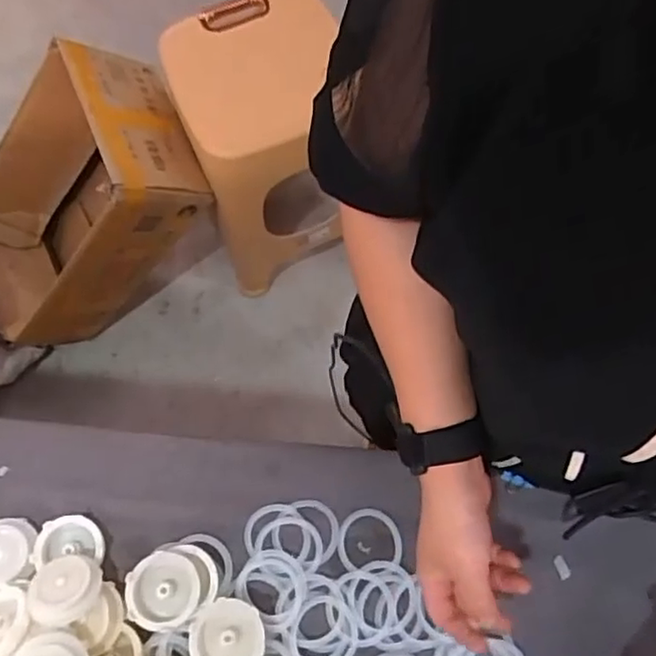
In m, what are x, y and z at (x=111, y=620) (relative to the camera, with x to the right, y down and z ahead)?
(-0.181, 0.244, 0.528)

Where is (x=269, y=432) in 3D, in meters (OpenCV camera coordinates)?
(-0.126, 0.226, 1.376)

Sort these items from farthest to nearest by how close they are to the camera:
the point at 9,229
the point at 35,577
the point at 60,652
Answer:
the point at 9,229 > the point at 35,577 > the point at 60,652

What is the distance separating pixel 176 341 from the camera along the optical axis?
140.1 cm

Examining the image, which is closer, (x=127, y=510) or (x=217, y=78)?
(x=127, y=510)

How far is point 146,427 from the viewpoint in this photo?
1359 millimetres

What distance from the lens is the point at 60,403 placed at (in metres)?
1.318

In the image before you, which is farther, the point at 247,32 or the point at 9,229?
the point at 9,229

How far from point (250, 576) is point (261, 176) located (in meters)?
0.712

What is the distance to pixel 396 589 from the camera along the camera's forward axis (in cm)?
54.0

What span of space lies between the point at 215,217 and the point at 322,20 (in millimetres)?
414

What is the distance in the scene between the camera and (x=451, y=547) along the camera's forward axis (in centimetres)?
41.0

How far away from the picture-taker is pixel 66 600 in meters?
0.514

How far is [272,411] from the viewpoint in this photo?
1374 millimetres

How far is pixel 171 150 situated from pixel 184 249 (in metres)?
0.416

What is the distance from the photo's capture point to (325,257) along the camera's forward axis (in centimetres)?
139.0

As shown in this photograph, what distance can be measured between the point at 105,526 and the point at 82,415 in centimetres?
82.8

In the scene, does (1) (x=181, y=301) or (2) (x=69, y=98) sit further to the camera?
(1) (x=181, y=301)

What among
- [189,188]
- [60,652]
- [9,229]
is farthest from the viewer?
[9,229]

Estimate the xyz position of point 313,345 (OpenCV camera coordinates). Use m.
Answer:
(-0.032, 0.037, 1.378)

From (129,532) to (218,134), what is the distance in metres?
0.814

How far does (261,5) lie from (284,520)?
0.909m

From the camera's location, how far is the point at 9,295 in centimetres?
132.5
